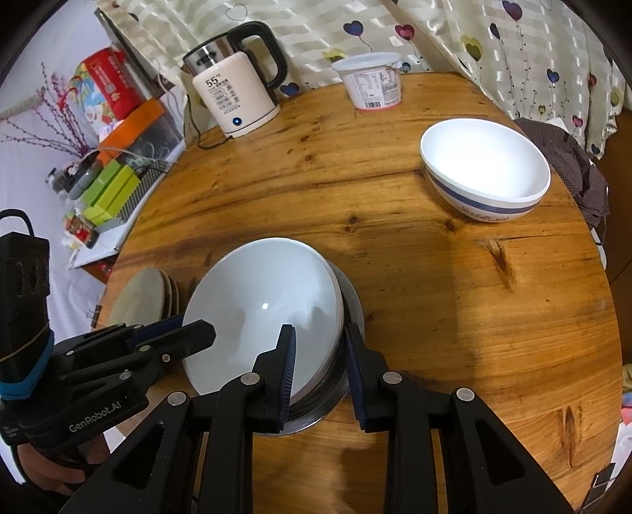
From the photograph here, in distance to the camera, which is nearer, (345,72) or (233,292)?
(233,292)

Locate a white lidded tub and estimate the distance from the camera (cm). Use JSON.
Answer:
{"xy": [371, 81], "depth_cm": 28.0}

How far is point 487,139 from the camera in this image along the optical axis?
15.6 centimetres

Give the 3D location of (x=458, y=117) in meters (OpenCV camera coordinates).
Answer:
(0.213, -0.224, 0.262)

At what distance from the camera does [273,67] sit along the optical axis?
0.403m

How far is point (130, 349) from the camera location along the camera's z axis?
0.413ft

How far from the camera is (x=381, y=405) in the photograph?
0.226ft

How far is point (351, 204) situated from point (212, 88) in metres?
0.400

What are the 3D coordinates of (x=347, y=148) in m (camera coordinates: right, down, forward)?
(0.043, -0.159, 0.292)

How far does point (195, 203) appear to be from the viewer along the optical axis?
14.26 inches

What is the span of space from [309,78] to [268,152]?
312 millimetres

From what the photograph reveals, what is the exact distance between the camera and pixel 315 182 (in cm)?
27.5

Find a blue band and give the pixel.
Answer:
(479, 205)

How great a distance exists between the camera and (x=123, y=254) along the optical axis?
1.315ft

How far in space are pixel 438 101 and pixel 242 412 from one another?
466mm

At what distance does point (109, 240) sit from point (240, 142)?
47.5 centimetres

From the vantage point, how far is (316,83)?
1.583 feet

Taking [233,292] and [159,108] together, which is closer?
[233,292]

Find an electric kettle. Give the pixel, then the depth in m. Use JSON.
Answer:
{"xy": [237, 95], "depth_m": 0.381}

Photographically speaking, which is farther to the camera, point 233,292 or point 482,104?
point 482,104
